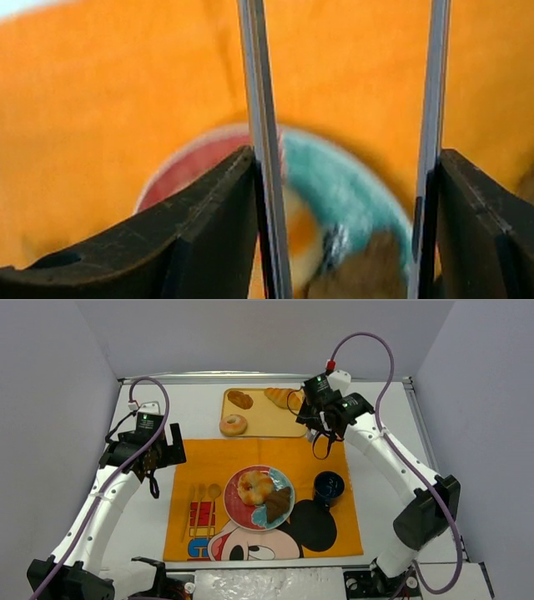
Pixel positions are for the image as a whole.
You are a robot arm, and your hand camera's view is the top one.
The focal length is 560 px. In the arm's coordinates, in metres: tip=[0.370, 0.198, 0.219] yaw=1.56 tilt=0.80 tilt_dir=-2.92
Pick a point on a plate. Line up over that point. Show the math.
Plate: pixel (371, 187)
Going straight down, the gripper lands at: (426, 86)
Offset right in the picture: about -0.033 m
Offset up in the picture: about -0.063 m
Picture right, in the arm's axes = (cos(yaw), sin(yaw)) = (cos(1.56), sin(1.56)) = (0.011, 1.000)
Picture up, in the arm's axes = (-sin(yaw), cos(yaw)) = (-1.000, 0.011)
Move = offset right * picture right + offset up * picture up = -0.033 * (0.011, 1.000) + (-0.063) * (-1.000, 0.011) = (0.063, -0.034) m
New position = tip + move = (0.370, 0.198) + (0.063, -0.034) = (0.433, 0.164) m
Length of the move = sqrt(0.063^2 + (-0.034)^2) = 0.072 m
Lined up already (within 0.02 m)? 0.072 >= 0.02, so no
